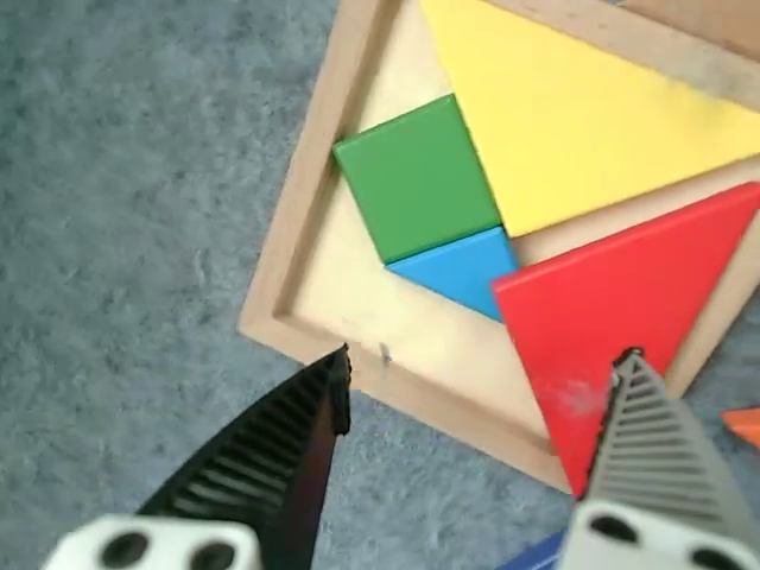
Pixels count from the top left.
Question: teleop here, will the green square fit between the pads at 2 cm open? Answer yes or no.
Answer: no

